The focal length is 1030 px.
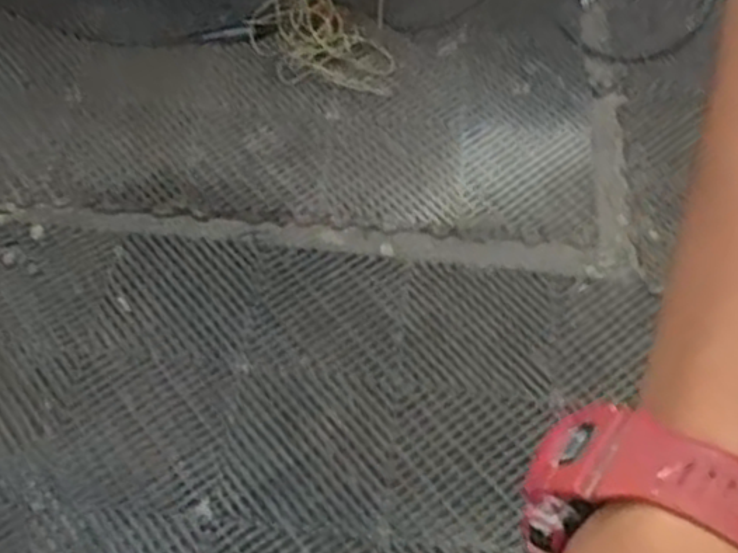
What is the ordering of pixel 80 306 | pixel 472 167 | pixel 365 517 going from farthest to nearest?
pixel 472 167 → pixel 80 306 → pixel 365 517

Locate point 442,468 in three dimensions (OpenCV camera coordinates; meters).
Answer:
(0.090, 0.234, 1.270)

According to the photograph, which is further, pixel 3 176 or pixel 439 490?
pixel 3 176

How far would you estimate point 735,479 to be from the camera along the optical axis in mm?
258

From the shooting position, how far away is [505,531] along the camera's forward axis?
122.5cm

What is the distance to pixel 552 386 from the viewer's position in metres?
1.34

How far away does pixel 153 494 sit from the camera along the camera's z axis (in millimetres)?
1229

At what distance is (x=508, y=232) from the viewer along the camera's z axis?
1508 mm

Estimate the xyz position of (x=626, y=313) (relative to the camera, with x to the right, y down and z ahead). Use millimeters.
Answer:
(350, 50, 1400)

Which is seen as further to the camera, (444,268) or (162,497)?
(444,268)

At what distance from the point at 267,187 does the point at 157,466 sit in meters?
0.46

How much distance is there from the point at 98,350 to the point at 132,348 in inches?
1.73

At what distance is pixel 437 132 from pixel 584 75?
30.0 cm

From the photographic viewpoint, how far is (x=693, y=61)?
162.6 cm

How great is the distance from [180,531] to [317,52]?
2.646 feet

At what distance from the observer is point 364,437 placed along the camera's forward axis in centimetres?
128.3

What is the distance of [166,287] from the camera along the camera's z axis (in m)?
1.40

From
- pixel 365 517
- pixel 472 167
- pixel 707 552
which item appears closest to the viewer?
pixel 707 552

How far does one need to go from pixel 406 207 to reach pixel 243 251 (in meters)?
0.25

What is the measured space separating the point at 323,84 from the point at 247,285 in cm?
39.2

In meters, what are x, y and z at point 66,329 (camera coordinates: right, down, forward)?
(-0.396, 0.069, 1.356)

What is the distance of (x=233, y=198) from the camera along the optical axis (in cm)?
149.8

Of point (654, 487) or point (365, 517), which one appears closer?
point (654, 487)
